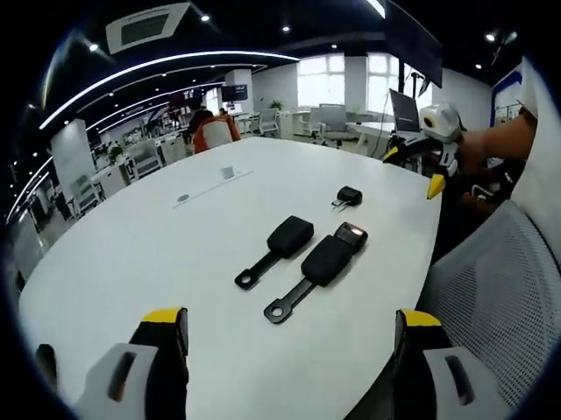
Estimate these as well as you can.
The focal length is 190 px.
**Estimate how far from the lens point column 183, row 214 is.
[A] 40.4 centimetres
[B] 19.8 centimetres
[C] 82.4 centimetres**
A

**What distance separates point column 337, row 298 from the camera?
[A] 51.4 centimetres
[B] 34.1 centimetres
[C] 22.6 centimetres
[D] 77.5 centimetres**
C

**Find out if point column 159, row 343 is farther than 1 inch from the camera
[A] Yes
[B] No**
A

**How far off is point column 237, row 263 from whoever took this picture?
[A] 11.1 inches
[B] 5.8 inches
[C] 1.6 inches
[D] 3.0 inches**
A

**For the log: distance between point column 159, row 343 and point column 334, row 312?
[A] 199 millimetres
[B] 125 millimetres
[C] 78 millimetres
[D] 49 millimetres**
A

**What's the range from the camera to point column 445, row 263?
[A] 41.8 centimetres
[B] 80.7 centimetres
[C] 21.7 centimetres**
C

